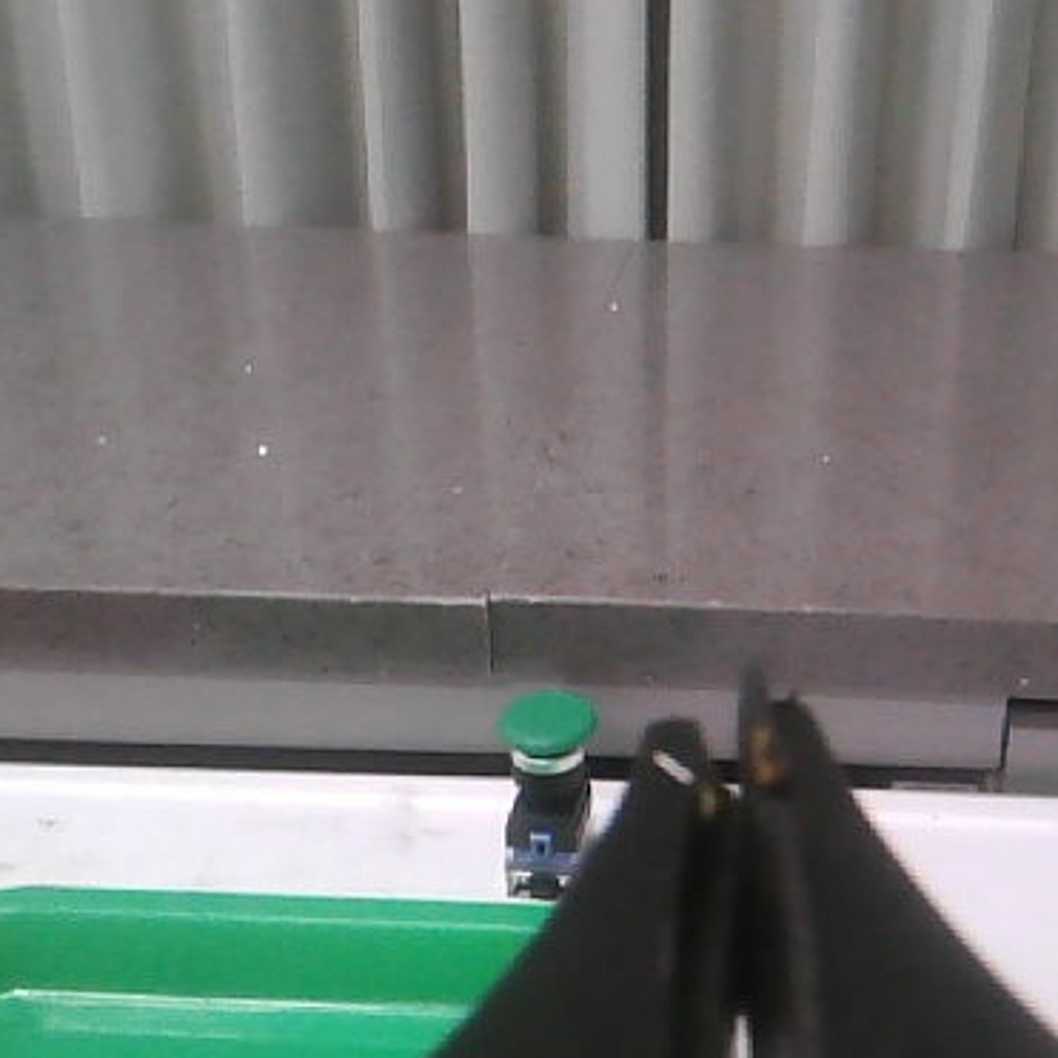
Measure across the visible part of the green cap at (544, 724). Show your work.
Physical span: about 3.7 cm
Edges: (500, 724), (597, 724)
Span in the image = 597 - 500 = 97 px
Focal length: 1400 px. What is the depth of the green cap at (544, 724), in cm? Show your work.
Depth = focal length * physical span / span in the image = 1400 * 3.7 / 97 = 53.4 cm
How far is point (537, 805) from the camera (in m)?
0.54
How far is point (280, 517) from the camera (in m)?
0.65
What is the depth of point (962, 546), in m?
0.65
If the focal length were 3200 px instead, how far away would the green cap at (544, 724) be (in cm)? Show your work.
Depth = focal length * physical span / span in the image = 3200 * 3.7 / 97 = 122.1 cm
